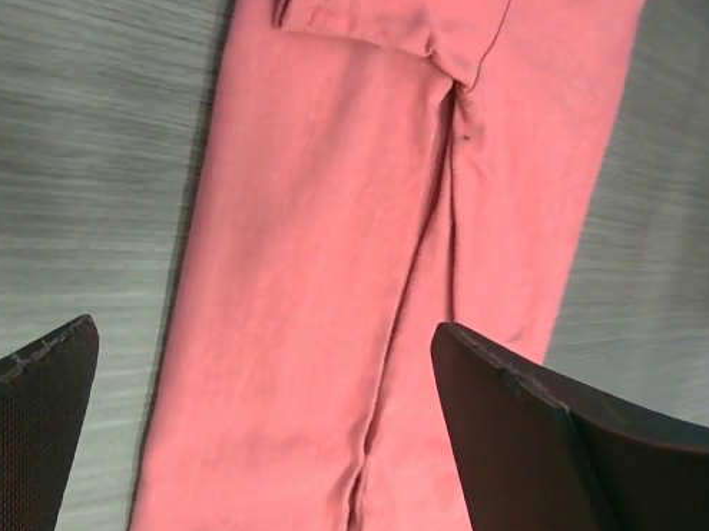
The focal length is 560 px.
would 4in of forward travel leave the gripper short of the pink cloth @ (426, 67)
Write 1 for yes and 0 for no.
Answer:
1
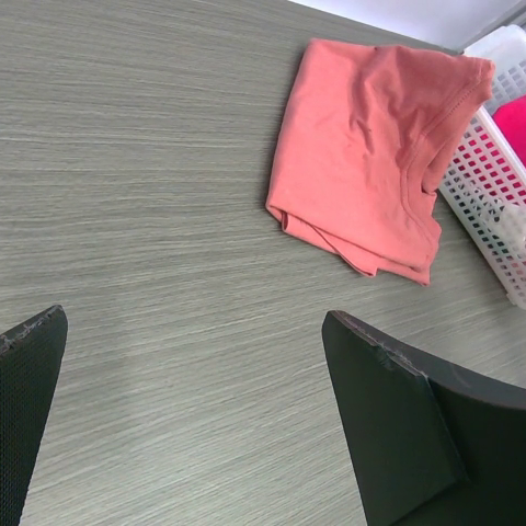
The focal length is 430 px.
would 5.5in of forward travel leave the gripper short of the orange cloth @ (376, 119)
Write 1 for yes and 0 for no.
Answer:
1
